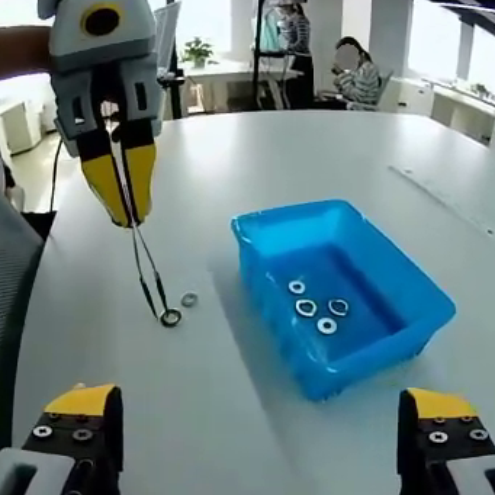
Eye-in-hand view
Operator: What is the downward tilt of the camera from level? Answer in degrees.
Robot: 38°
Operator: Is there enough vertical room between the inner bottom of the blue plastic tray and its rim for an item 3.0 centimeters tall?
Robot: yes
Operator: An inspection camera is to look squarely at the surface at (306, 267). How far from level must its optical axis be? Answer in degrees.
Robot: 89°
